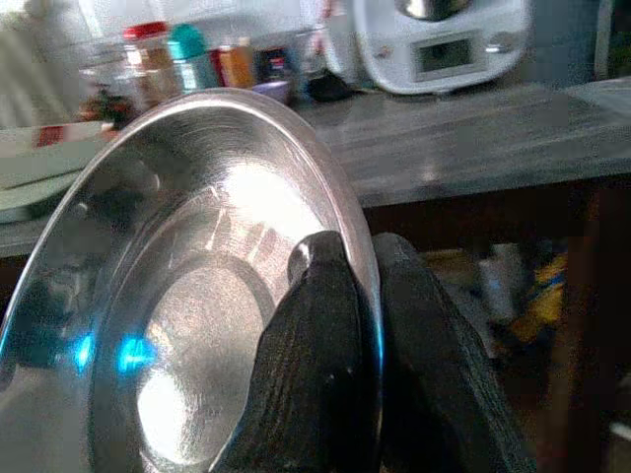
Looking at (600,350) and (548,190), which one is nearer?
(548,190)

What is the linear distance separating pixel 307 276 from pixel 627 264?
1.420 feet

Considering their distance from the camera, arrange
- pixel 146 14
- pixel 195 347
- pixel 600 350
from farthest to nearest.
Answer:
pixel 146 14 > pixel 600 350 > pixel 195 347

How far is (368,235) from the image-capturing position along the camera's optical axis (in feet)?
0.27

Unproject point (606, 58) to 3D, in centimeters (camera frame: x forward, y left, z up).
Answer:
(81.3, -59.6, 35.2)

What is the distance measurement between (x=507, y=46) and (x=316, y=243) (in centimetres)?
69.6

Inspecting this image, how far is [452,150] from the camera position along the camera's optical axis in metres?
0.44

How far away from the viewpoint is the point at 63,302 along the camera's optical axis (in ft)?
0.55

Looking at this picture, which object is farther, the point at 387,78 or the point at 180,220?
the point at 387,78

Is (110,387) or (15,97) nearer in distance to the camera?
(110,387)

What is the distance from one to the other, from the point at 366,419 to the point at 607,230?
0.40 meters

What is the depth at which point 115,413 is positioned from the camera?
158 mm

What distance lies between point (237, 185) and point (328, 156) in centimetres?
6.0

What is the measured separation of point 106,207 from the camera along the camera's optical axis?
6.71 inches

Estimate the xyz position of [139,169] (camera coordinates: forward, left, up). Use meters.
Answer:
(0.159, 0.070, 0.024)

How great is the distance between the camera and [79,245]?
0.17 m

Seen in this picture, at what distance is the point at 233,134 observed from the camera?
0.13 metres

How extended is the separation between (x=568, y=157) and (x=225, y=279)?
363 mm

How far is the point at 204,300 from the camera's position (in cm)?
14.7

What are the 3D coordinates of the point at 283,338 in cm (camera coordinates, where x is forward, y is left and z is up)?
(6.5, 0.5, -1.8)

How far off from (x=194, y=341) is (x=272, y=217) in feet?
0.17

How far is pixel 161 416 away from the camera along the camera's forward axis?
0.473ft

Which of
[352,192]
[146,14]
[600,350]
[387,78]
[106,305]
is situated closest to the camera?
[352,192]
